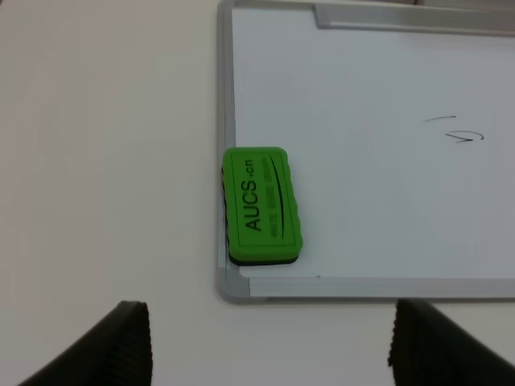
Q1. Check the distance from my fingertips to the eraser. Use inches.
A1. 10.3 inches

